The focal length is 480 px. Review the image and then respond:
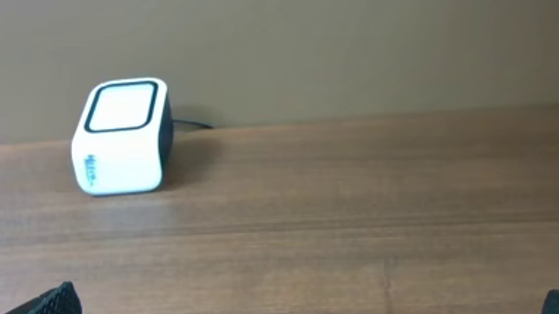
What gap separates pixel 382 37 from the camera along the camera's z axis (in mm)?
598

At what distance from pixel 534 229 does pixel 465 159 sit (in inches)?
5.32

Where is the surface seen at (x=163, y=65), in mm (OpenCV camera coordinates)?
(-149, -119, 622)

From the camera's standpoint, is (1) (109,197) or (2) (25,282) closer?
(2) (25,282)

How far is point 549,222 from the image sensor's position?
1.345ft

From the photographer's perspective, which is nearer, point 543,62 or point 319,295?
point 319,295

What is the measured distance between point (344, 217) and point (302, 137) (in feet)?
0.611

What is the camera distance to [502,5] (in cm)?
57.4

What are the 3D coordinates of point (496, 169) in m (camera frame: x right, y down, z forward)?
(0.233, 0.013, 0.496)

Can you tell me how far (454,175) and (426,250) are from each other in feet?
0.429

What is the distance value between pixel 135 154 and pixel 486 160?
377 mm

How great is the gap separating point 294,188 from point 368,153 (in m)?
0.109

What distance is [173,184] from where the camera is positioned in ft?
1.748

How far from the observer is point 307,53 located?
61.0cm

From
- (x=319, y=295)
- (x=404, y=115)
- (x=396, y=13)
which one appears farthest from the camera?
(x=404, y=115)

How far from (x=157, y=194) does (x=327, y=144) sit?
207mm

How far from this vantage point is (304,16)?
1.930 feet

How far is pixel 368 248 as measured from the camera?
40.3 centimetres

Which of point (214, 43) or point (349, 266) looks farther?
point (214, 43)

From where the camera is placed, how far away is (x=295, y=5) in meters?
0.581

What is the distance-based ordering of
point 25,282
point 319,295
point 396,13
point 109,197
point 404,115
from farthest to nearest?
point 404,115
point 396,13
point 109,197
point 25,282
point 319,295

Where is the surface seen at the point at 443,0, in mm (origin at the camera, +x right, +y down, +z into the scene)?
(206, -195, 574)

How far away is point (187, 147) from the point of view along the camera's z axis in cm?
61.4
